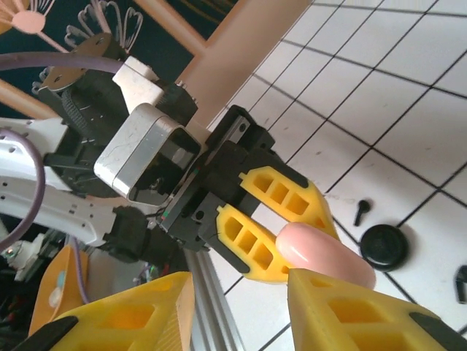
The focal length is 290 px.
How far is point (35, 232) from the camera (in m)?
1.29
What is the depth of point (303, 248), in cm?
13.6
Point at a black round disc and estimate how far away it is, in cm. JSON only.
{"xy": [384, 246], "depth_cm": 29.5}
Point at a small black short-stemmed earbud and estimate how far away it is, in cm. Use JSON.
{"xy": [361, 211], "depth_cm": 33.9}
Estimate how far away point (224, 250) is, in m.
0.17
